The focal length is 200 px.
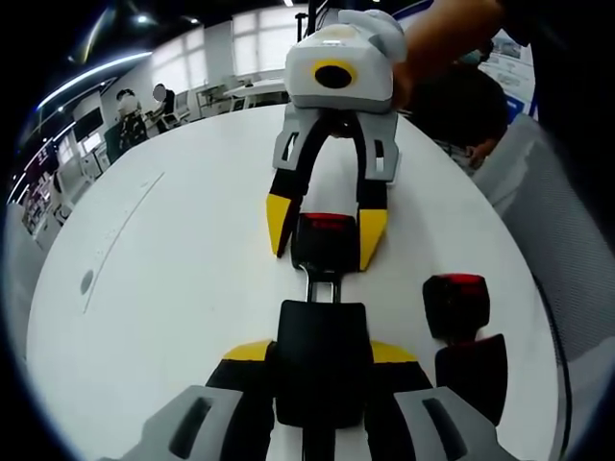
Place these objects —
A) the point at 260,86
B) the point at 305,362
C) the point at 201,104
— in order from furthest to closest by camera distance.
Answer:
the point at 201,104
the point at 260,86
the point at 305,362

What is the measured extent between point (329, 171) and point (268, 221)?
139mm

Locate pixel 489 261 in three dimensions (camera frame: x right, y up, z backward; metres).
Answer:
(0.187, -0.016, -0.163)

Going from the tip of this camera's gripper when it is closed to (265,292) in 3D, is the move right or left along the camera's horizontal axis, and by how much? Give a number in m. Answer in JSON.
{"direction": "left", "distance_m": 0.044}

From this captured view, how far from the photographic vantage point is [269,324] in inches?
5.28

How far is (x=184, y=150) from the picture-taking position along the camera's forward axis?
36.5cm

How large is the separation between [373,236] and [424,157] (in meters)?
0.271

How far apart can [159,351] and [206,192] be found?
0.204 metres

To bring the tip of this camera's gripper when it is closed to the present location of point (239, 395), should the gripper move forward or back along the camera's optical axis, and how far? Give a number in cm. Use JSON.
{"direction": "back", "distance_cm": 6.0}

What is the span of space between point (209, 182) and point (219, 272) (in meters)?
0.163

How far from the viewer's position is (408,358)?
0.079 meters

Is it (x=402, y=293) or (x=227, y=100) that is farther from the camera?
(x=227, y=100)

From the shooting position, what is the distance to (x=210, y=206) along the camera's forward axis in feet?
0.713

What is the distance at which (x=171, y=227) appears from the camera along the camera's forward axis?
0.199m

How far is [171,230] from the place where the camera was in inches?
7.68

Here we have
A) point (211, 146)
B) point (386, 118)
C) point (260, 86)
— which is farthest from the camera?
point (260, 86)

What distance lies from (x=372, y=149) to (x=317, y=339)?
0.137m

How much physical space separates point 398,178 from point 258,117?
44.7 centimetres

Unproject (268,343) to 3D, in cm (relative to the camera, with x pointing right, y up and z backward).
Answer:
(-2.7, -5.2, -10.0)

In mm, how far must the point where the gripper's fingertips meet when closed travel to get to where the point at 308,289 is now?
44

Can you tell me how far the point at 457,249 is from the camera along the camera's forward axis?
175mm

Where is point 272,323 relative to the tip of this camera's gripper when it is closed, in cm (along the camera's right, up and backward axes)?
(-3.6, 0.5, -1.9)

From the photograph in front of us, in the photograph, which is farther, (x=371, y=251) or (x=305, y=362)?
(x=371, y=251)

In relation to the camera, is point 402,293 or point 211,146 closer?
point 402,293

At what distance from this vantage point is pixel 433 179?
258mm

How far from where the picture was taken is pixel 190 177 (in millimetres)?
271

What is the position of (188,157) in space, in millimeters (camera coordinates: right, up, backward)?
(-267, 185, -328)
